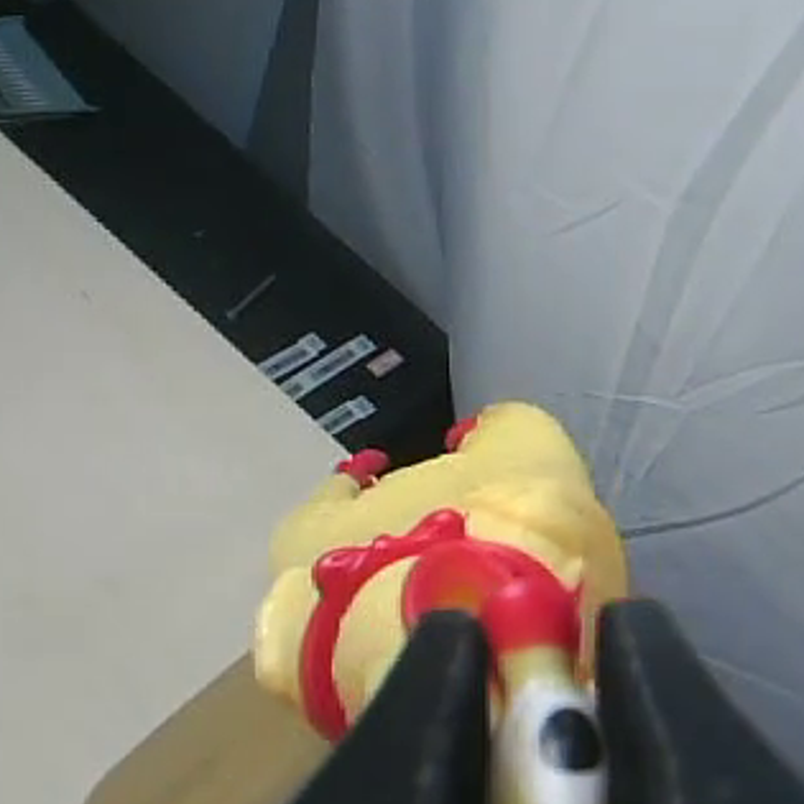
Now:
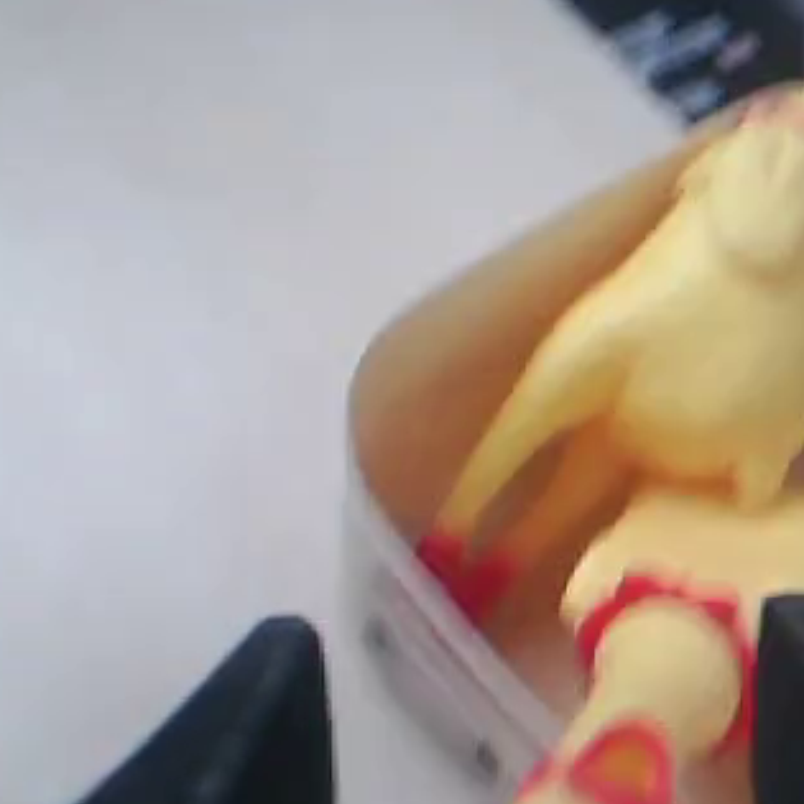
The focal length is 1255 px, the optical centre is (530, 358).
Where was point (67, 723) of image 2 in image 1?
out of view
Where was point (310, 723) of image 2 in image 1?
on the gripper
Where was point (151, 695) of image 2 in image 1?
out of view
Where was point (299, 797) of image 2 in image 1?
on the gripper
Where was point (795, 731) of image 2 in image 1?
on the gripper
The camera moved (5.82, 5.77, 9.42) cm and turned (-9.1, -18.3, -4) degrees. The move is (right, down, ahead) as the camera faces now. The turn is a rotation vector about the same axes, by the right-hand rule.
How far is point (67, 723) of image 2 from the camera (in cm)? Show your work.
In image 1: out of view, so can't triangulate
Depth: about 38.5 cm
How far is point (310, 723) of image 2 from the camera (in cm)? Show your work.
In image 1: it moves with the camera, so can't triangulate
Depth: about 9.4 cm
